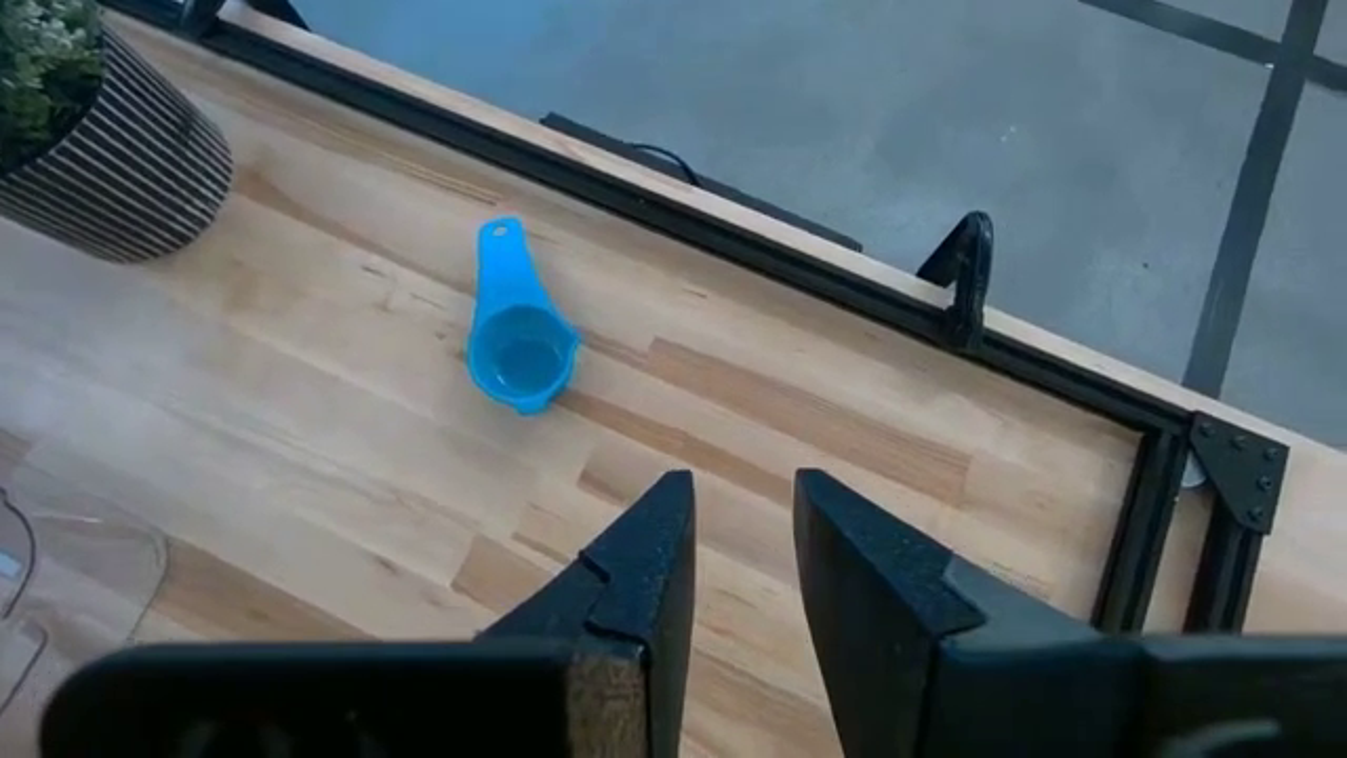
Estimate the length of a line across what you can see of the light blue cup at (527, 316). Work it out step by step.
Real span ≈ 5.7 cm
Endpoints: (477, 311), (565, 320)
Span in pixels = sqrt((565 - 477)^2 + (320 - 311)^2) = 88 px
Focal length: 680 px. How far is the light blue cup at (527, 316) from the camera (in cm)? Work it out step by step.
Depth = focal length * real span / span in pixels = 680 * 5.7 / 88 = 44.0 cm
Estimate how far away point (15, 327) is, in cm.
46.8
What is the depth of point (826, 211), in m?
1.420
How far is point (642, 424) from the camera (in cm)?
45.4
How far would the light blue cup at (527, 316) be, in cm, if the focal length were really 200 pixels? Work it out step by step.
Depth = focal length * real span / span in pixels = 200 * 5.7 / 88 = 13.0 cm
